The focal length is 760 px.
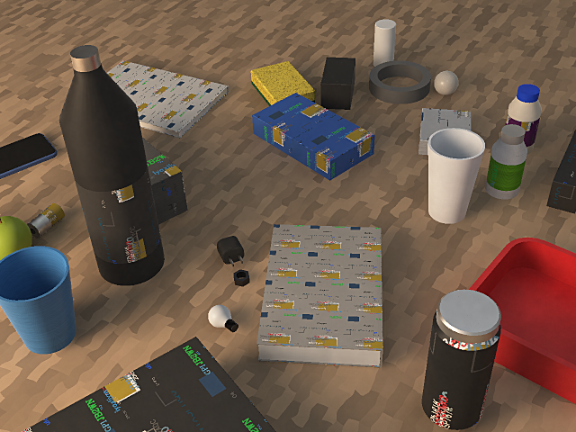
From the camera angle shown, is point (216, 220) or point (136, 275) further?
point (216, 220)

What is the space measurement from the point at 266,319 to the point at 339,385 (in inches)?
4.43

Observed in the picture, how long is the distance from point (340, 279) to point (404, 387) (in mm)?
154

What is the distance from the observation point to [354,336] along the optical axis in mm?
858

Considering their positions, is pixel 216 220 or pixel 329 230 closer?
pixel 329 230

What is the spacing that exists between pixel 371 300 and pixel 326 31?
74.2 centimetres

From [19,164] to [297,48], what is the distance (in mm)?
563

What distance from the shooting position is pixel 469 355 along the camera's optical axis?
0.714 metres

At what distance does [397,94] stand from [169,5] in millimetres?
595

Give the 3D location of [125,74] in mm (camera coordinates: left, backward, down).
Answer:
(293, -1359, -256)

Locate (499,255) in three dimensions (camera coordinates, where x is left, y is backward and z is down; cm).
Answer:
(-25.4, -92.6, 4.7)

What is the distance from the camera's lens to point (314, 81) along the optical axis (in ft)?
4.396

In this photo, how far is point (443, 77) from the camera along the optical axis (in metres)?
1.265

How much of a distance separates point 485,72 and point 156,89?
574mm

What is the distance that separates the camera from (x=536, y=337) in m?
0.885

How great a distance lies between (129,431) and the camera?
74.0cm

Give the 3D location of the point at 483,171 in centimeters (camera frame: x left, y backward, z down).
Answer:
(-28.6, -112.9, -6.5)

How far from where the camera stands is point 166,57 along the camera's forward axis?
1427 millimetres

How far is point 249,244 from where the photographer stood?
1.023m

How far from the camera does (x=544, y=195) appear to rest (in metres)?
1.082
